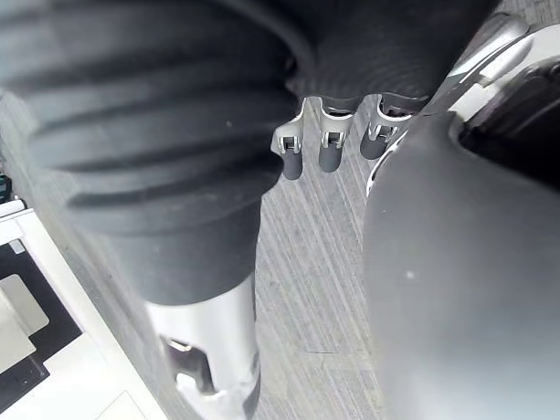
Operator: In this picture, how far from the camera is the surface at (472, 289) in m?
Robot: 0.094
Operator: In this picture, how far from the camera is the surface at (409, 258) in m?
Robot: 0.120
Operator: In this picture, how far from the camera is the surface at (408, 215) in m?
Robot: 0.133
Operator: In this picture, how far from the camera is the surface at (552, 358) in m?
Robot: 0.073
